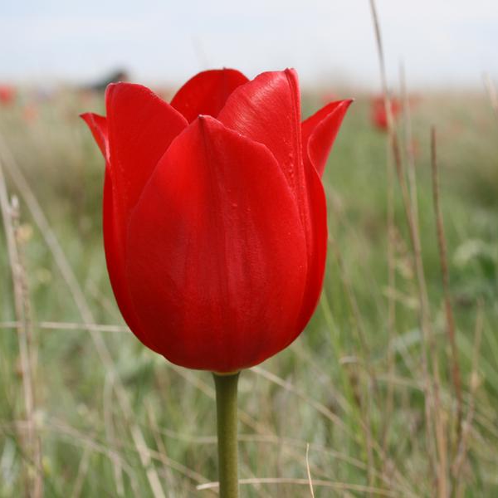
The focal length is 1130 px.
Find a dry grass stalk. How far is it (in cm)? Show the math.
Location: (446, 287)
Edge pixels: (431, 130), (458, 444)
Size in the image = sqrt((458 - 431)**2 + (444 - 130)**2) = 315 px
Actual size ~ 8.5 cm
Depth = focal length * actual size / size in the image = 1130 * 8.5 / 315 = 30.5 cm
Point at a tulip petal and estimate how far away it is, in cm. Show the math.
Location: (130, 168)
Edge pixels: (138, 85), (140, 339)
Size in the image = sqrt((140 - 138)**2 + (339 - 85)**2) = 254 px
Actual size ~ 5.2 cm
Depth = focal length * actual size / size in the image = 1130 * 5.2 / 254 = 23.1 cm
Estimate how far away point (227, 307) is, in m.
0.224
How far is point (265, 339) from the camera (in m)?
0.229
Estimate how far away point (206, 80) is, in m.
0.258
